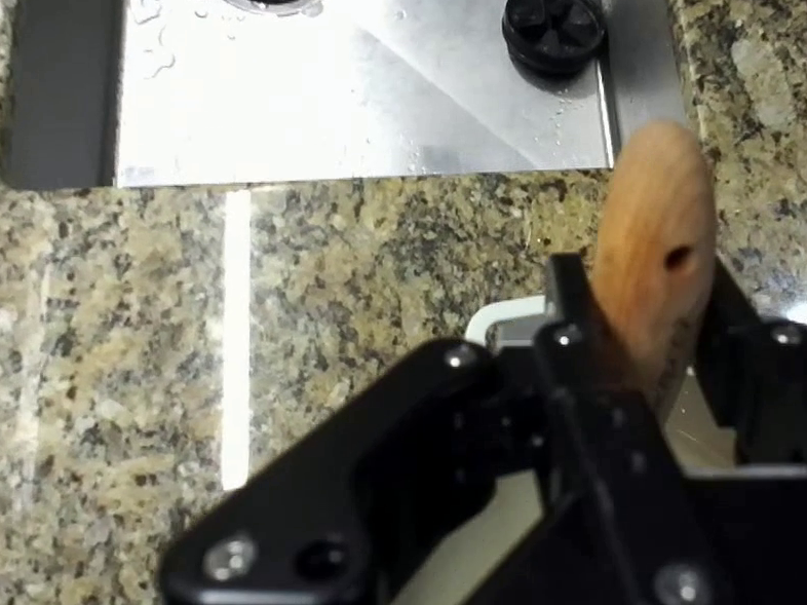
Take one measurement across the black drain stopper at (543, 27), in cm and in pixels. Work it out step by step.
Real size ≈ 8.7 cm
Endpoints: (502, 27), (605, 27)
Size in the image = 605 - 502 = 103 px
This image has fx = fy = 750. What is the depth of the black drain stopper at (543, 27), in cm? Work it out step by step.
Distance from the camera = focal length · real size / size in the image = 750 · 8.7 / 103 = 63.3 cm
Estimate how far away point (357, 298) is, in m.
0.40
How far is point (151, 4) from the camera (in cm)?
60.2
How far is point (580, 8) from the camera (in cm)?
62.9
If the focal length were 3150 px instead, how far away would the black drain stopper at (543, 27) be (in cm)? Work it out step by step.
Distance from the camera = focal length · real size / size in the image = 3150 · 8.7 / 103 = 266.1 cm
